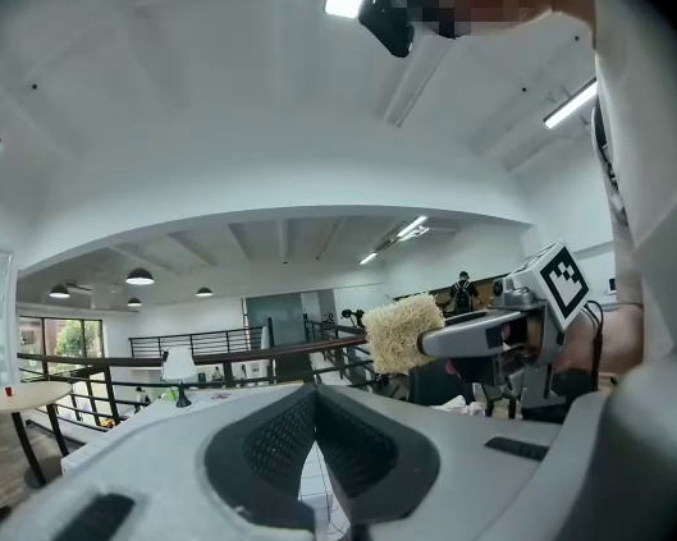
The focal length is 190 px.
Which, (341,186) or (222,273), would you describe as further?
(222,273)

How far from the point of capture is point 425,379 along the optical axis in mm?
1205

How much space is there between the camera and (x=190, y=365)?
33.17 inches

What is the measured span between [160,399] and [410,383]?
1756 mm

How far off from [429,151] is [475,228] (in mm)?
2801

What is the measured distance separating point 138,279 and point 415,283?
6711 mm

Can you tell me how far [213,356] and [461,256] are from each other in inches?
209.51

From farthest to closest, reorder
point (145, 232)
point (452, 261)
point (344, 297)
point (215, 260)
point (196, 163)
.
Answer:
1. point (344, 297)
2. point (215, 260)
3. point (452, 261)
4. point (196, 163)
5. point (145, 232)

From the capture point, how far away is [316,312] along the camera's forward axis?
250.96 inches

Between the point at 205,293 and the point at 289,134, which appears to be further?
the point at 205,293

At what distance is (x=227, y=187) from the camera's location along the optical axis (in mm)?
1519

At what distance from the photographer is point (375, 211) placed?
1.995 meters

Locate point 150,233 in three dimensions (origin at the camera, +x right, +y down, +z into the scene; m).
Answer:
(-1.752, -0.407, 1.333)

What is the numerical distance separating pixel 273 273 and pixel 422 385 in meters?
5.767

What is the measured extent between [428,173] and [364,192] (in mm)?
1012

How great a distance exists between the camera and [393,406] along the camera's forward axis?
0.234 ft

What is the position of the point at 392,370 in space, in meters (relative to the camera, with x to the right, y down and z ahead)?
(0.054, 0.095, 0.171)

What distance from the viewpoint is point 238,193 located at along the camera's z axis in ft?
5.029

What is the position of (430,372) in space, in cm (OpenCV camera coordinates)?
(66.8, 70.2, 120.7)

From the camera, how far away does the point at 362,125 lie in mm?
2109

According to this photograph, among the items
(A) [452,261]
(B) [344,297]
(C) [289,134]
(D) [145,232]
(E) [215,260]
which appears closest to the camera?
(D) [145,232]

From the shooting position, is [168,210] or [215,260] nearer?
[168,210]

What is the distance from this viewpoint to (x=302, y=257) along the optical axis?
6.382 meters
